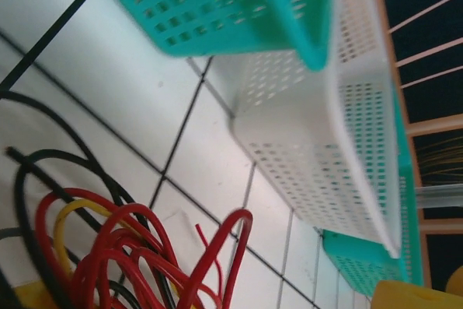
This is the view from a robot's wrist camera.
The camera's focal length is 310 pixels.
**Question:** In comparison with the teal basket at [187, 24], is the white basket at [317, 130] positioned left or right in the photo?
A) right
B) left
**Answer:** A

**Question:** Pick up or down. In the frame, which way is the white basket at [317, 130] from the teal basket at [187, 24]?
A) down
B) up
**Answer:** A

